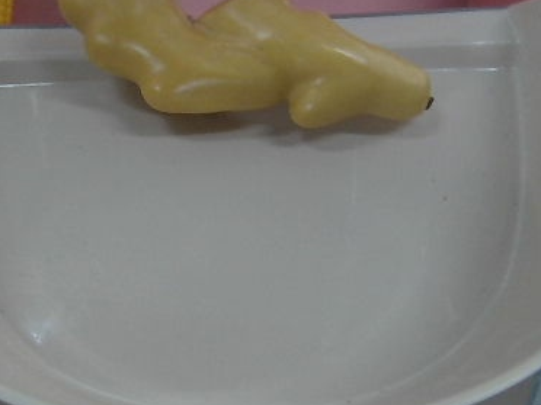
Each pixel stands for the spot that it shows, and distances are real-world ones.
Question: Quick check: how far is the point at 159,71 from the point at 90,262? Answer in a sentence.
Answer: I'd say 0.063 m.

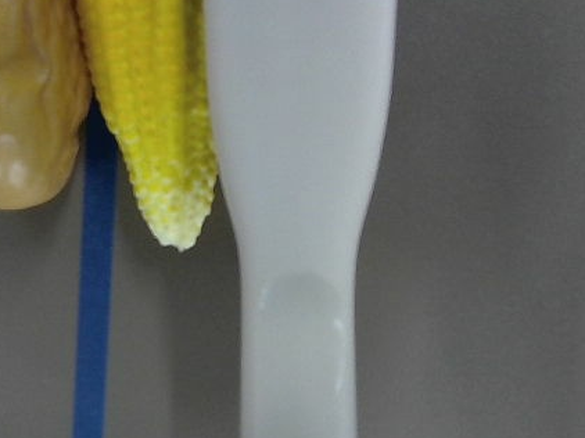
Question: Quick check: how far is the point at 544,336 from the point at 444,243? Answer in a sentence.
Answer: I'd say 0.040 m.

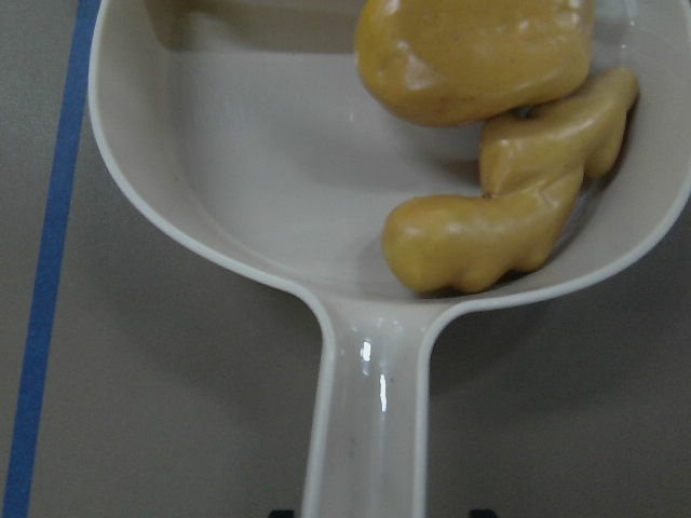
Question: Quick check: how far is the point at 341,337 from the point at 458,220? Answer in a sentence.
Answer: I'd say 0.056 m.

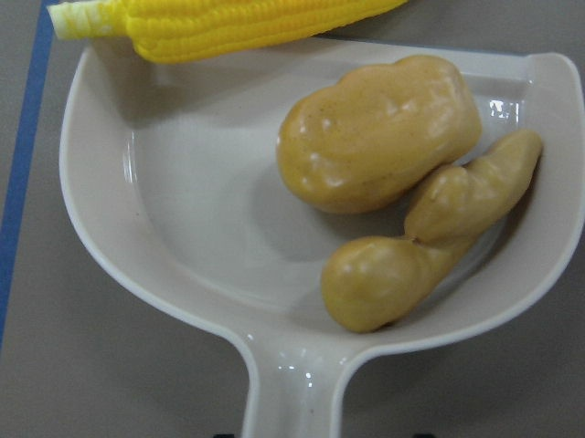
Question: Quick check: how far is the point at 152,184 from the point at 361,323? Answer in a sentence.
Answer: I'd say 0.125 m.

